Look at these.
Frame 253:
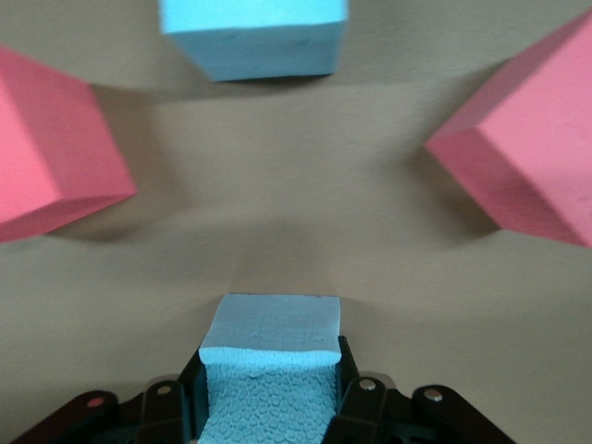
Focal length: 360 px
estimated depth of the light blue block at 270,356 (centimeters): 12.7
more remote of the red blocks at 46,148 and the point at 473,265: point at 473,265
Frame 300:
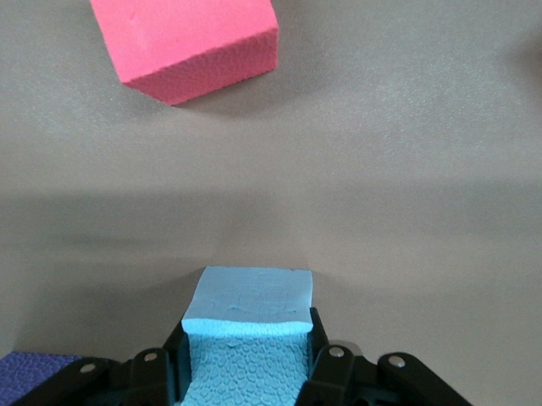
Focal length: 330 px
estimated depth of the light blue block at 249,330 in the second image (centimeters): 12.5
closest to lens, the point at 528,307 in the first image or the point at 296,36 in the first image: point at 296,36 in the first image
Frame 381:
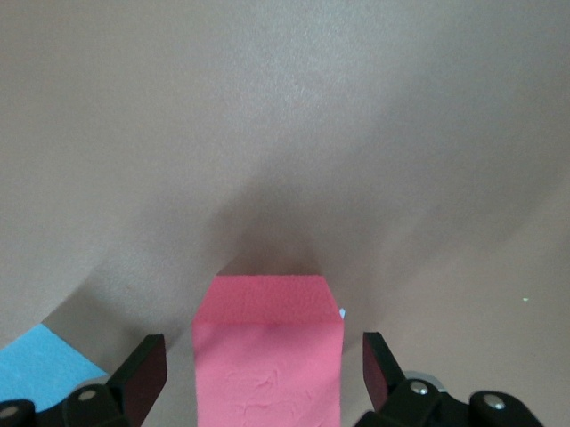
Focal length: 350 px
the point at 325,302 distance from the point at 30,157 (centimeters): 16.6
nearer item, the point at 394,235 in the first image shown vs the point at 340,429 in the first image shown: point at 340,429 in the first image shown
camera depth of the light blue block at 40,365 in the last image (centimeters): 17.2
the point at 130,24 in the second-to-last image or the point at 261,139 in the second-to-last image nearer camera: point at 130,24 in the second-to-last image
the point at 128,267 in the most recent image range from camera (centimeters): 18.7
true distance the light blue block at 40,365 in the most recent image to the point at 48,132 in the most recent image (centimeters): 11.8
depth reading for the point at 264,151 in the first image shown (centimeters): 18.0
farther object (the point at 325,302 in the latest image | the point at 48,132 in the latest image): point at 48,132 in the latest image
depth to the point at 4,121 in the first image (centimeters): 12.3
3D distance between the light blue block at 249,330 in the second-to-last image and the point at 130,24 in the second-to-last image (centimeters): 11.7
